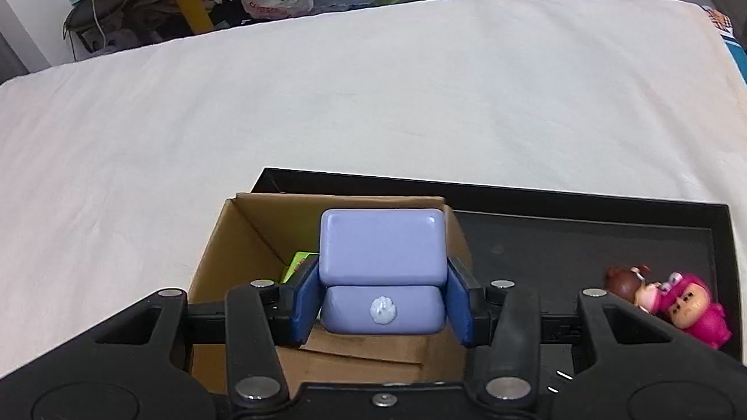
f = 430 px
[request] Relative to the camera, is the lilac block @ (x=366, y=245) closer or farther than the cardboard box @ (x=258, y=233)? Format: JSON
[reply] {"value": "closer"}
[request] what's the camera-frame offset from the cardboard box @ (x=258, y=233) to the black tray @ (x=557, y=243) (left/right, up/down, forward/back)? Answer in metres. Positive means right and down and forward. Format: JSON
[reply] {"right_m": 0.224, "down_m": 0.010, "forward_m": 0.005}
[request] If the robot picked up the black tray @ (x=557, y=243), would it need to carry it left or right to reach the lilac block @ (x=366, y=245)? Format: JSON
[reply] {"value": "left"}
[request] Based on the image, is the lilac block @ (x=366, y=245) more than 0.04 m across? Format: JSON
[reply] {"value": false}
